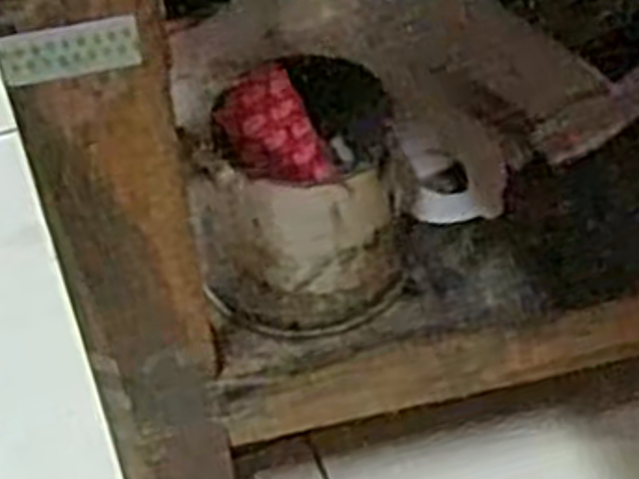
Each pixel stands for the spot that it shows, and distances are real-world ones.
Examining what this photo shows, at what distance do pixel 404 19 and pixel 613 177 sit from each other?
0.156 metres

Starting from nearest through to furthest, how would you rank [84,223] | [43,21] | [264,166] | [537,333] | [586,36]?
[43,21], [84,223], [264,166], [537,333], [586,36]

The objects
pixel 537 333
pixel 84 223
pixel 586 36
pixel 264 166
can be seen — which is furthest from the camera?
pixel 586 36

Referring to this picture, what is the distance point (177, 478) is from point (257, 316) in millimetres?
100

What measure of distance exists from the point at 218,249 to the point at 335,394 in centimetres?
8.9

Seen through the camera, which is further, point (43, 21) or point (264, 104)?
point (264, 104)

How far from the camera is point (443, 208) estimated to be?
2.086ft

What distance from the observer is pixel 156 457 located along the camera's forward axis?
0.609 m

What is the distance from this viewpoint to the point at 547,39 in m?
0.710

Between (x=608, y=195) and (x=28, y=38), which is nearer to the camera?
(x=28, y=38)

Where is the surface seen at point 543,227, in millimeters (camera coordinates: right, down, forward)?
(110, -6, 637)

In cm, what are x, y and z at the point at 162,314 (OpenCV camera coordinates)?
(-6.5, 3.1, 53.6)

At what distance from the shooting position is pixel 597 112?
2.201 feet

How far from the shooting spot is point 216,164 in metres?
0.549

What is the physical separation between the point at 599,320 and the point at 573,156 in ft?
0.278

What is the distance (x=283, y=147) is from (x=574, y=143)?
0.590 feet

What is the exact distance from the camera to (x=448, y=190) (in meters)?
0.646

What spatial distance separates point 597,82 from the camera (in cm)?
68.5

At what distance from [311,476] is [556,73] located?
25.2cm

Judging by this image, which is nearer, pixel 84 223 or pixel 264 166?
pixel 84 223

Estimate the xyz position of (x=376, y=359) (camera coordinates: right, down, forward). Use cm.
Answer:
(2.6, 5.6, 60.3)

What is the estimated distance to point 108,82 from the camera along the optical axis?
1.424 feet

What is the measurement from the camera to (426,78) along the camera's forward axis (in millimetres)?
698
